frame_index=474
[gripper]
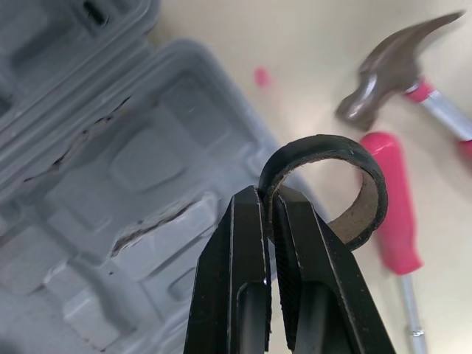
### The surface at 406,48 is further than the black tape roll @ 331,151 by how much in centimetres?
5.6 centimetres.

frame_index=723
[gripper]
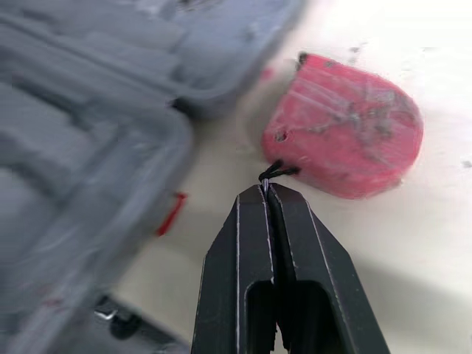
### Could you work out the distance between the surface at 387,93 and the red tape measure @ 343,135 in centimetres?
2.7 centimetres.

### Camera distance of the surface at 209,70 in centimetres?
14.4 centimetres.

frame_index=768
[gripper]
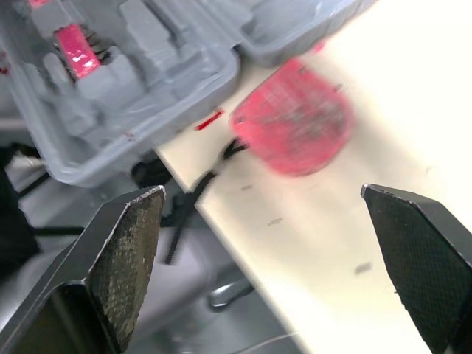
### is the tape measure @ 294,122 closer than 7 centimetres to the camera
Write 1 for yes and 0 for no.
0

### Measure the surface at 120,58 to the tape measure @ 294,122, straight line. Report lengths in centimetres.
11.8 centimetres.

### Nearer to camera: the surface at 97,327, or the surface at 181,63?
The surface at 97,327.

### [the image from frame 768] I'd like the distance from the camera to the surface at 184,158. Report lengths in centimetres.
17.3 centimetres.

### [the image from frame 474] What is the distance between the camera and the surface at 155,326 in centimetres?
16.0 centimetres.

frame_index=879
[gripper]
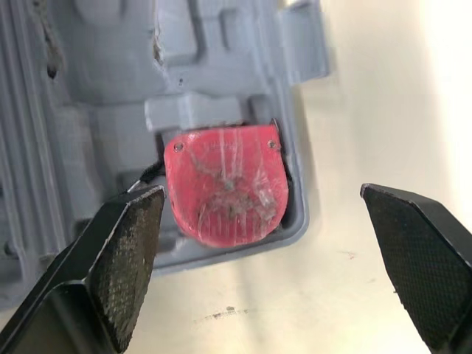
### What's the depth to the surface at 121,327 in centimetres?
6.6 centimetres.

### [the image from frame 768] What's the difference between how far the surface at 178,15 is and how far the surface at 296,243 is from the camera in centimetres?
4.1 centimetres.

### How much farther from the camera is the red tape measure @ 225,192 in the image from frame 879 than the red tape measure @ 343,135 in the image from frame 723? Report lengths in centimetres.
3.7 centimetres.

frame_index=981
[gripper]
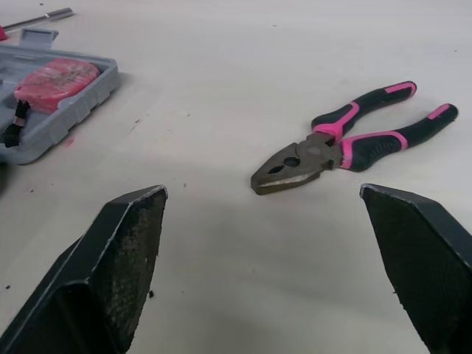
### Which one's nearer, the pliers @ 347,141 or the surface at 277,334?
The surface at 277,334.

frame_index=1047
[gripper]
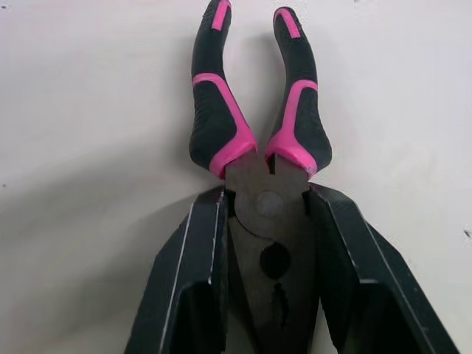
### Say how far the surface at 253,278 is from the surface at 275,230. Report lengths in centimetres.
1.4 centimetres.

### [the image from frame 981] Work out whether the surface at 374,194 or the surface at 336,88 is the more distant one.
The surface at 336,88.

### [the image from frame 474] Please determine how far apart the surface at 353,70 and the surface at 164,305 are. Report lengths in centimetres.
16.2 centimetres.

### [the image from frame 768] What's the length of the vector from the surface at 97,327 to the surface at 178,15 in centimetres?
19.3 centimetres.

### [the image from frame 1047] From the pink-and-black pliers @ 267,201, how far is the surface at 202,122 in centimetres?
3.7 centimetres.

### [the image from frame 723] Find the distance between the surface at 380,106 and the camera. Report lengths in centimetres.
10.7 centimetres.

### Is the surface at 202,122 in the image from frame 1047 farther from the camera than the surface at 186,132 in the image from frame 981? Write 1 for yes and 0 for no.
0

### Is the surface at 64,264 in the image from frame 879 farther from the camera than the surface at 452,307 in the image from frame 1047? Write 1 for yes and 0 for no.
0

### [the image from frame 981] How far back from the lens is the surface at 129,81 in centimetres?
28.1 centimetres.

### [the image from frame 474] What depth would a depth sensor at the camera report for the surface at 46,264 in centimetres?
14.8 centimetres.

